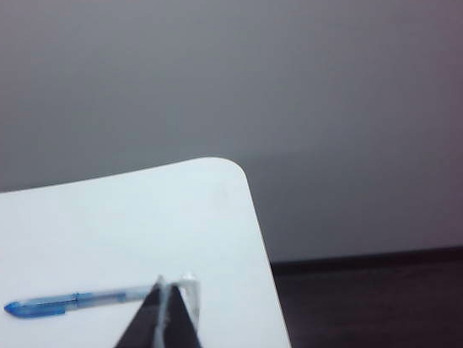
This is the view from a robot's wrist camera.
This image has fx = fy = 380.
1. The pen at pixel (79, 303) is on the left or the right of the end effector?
Left
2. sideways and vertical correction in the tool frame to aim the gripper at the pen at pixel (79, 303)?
9.7 cm to the left; 21.0 cm down
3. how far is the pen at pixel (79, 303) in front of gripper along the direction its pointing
Approximately 14.8 cm
